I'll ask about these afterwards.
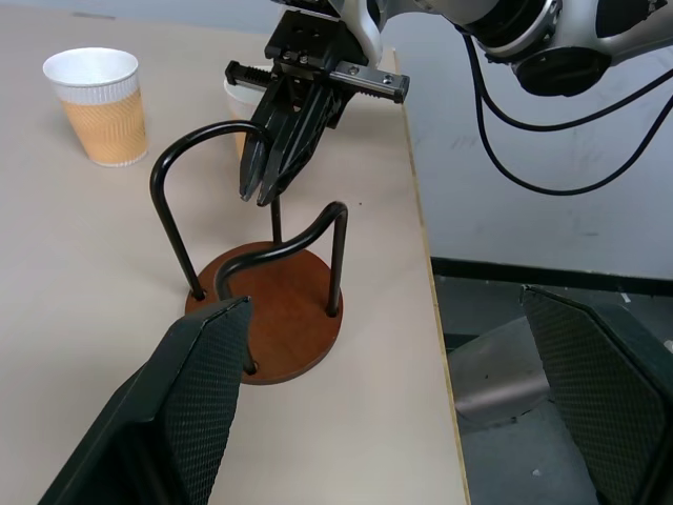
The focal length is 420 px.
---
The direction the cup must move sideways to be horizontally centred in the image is right.
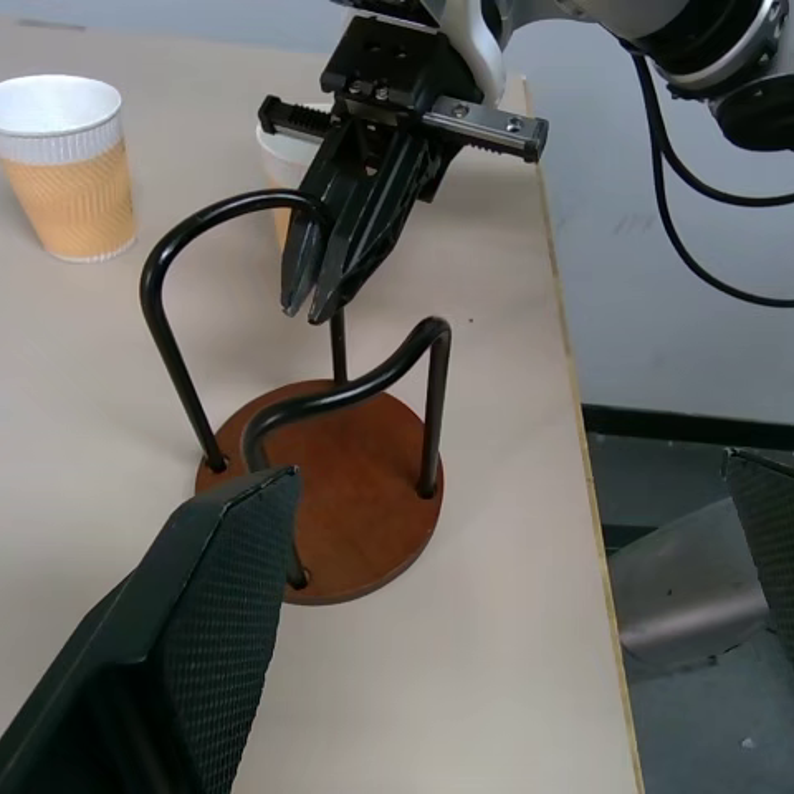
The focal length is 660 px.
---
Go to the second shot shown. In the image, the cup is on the left.
